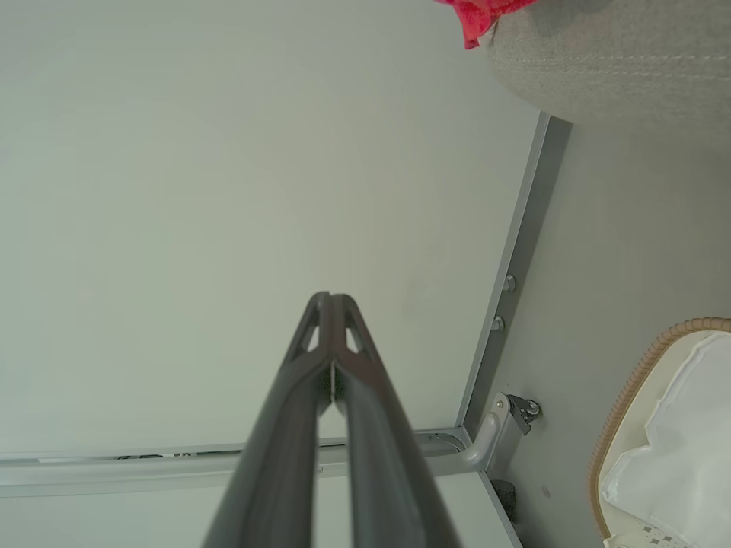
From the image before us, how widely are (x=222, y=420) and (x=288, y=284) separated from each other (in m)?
0.391

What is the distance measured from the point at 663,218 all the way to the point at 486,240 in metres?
0.269

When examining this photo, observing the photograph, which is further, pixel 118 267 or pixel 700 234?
pixel 118 267

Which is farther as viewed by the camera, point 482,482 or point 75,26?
point 482,482

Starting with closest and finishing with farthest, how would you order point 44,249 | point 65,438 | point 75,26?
point 75,26 < point 44,249 < point 65,438

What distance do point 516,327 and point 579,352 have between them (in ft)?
0.587

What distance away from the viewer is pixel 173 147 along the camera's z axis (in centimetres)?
55.5

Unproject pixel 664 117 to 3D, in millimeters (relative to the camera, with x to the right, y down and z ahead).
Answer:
(154, -81, 206)

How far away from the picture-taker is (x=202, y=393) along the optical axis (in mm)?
784

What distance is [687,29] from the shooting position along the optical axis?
159 millimetres

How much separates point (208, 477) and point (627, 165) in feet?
3.148

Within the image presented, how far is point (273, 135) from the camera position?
1.906ft

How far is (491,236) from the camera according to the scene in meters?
0.741

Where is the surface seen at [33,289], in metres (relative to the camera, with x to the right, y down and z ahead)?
(-0.603, 0.029, 0.601)

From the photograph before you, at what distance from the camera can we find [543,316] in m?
0.776

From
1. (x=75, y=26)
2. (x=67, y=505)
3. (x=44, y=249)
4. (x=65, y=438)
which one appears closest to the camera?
(x=75, y=26)

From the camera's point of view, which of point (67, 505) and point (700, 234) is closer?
point (700, 234)

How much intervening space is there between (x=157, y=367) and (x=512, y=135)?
2.643ft

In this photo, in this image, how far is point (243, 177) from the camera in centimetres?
59.9

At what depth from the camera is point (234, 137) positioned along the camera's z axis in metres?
0.568

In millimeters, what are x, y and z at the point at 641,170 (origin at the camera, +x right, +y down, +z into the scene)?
(384, -145, 559)

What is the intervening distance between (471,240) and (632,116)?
0.513m

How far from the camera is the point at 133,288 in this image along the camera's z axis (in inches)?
25.28
